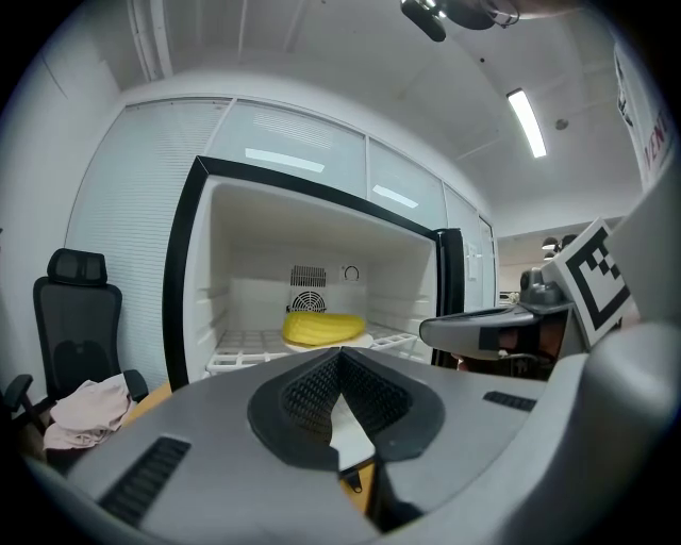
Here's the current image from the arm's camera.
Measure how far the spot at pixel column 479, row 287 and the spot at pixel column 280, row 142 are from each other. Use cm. 285 centimeters
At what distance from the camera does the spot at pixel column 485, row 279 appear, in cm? 209 centimeters
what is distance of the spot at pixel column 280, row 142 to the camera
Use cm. 82 centimeters
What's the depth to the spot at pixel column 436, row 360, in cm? 26 centimeters
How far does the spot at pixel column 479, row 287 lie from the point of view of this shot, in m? 1.91 meters
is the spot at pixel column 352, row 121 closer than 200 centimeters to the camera yes
